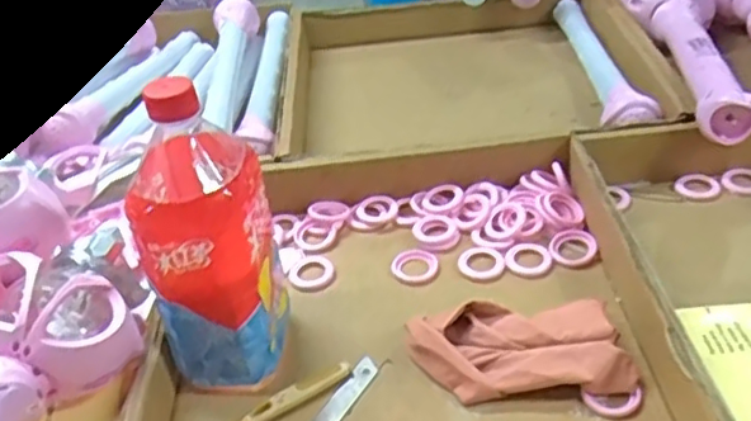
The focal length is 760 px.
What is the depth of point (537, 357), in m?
0.508
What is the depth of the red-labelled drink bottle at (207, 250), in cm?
50.2
